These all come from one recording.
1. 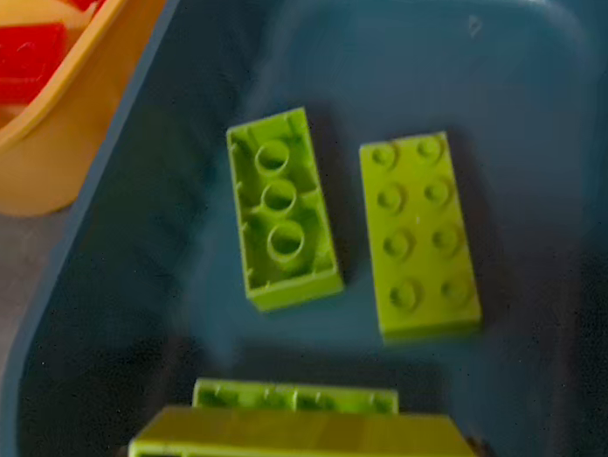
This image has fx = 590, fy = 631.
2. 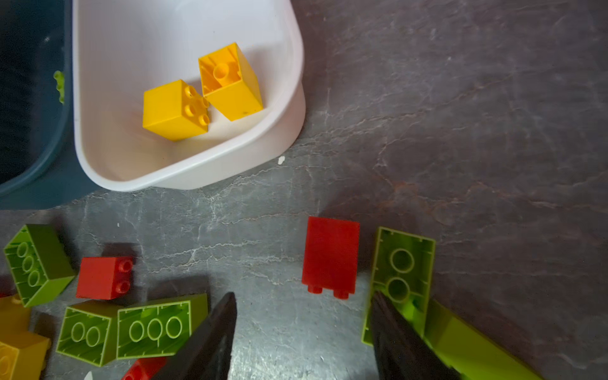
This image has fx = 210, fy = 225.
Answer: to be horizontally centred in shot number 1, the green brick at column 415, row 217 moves left.
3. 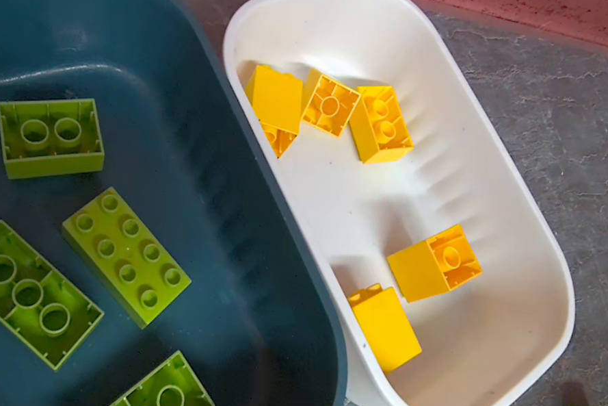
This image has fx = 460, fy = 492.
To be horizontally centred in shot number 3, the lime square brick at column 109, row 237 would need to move right.
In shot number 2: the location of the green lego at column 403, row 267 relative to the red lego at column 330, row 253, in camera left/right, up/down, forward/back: 4.4 centimeters right, 0.8 centimeters down and 0.0 centimeters forward
